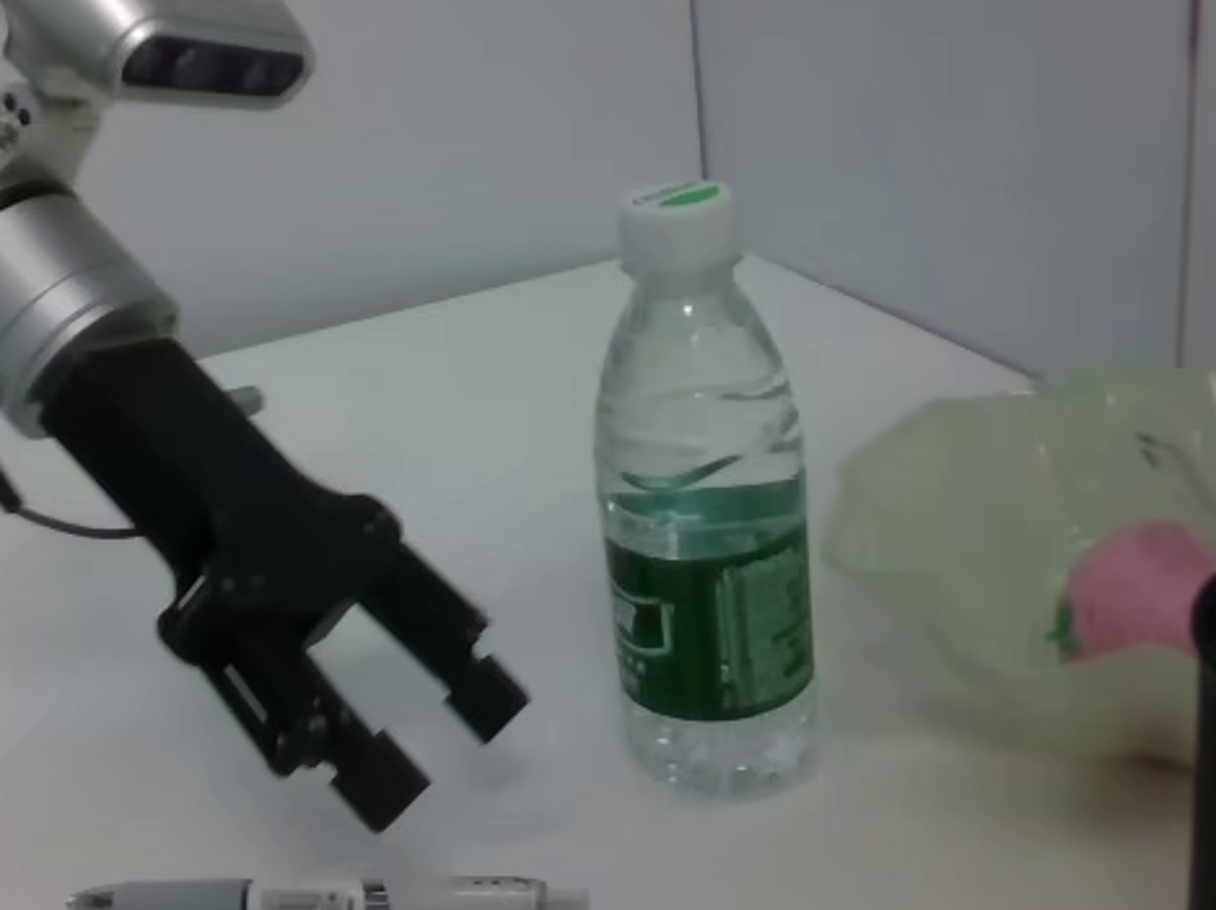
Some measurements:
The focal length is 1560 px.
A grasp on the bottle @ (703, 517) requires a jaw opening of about 57 mm.
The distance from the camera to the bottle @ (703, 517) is 428 mm.
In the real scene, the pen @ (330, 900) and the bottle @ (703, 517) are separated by 148 mm, point to point.
